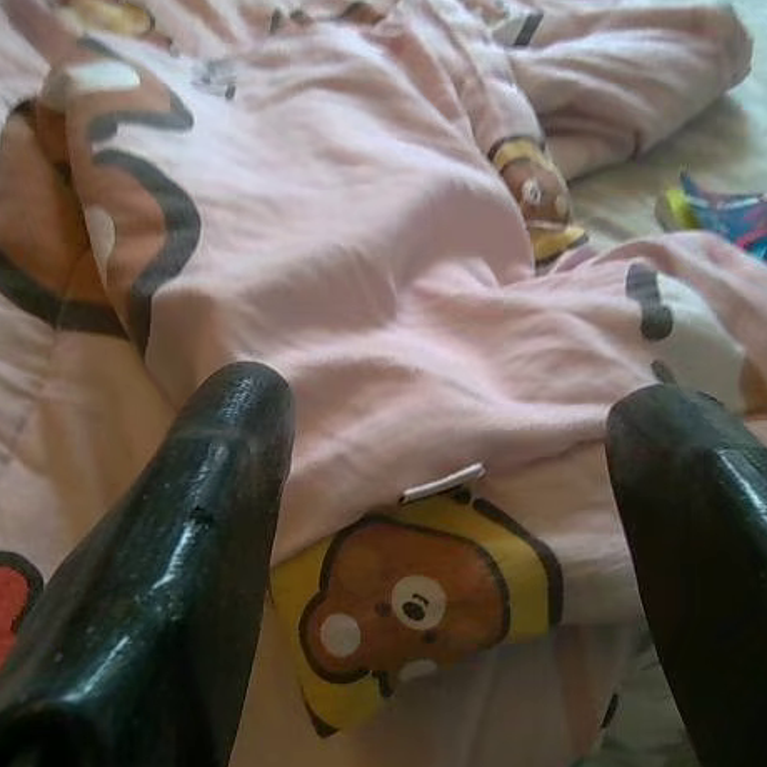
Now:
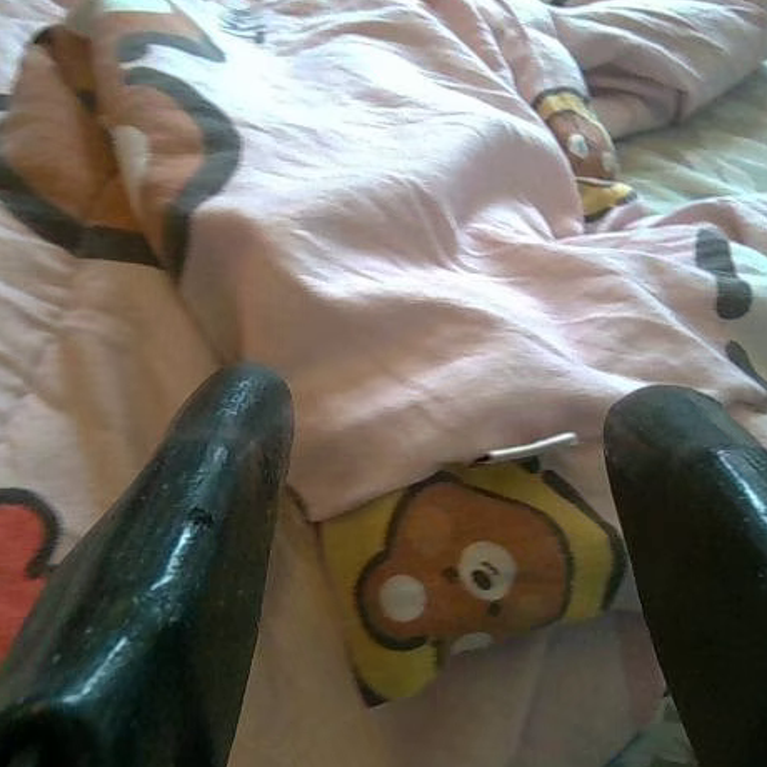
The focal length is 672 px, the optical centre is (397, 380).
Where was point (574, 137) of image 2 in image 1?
[528, 184]
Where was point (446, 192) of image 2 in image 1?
[387, 255]
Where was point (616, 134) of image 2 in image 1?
[574, 173]
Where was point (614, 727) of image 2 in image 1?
[553, 750]
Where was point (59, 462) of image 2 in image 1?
[39, 525]
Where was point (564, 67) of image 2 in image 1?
[520, 115]
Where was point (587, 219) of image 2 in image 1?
[539, 263]
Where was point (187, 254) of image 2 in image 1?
[150, 330]
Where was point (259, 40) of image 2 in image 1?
[230, 95]
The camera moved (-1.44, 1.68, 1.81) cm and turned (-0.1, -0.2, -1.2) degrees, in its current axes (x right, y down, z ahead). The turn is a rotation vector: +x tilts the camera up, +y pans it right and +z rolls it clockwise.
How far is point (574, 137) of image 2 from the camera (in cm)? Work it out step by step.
Match in image 1: (528, 184)
Lens distortion: small
Without the rotation = (528, 184) rotated by (0.1, 0.2, 1.2) degrees = (535, 185)
Disparity in y = 185 − 137 = 48 px
Pixels from centre = 185 − 380 = -195 px
Depth = (focal length × move down − pixels from centre × move ahead) ÷ disparity = (672 × 1.68 − (-195) × 1.81) ÷ 48 = (1128.96 − (-352.95)) ÷ 48 = 1481.91 ÷ 48 = 30.9 cm
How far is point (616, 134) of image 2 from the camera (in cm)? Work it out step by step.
Match in image 1: (574, 173)
Lens distortion: small
Without the rotation = (574, 173) rotated by (0.1, 0.2, 1.2) degrees = (581, 175)
Disparity in y = 175 − 134 = 41 px
Pixels from centre = 175 − 380 = -205 px
Depth = (focal length × move down − pixels from centre × move ahead) ÷ disparity = (672 × 1.68 − (-205) × 1.81) ÷ 41 = (1128.96 − (-371.05)) ÷ 41 = 1500.01 ÷ 41 = 36.6 cm
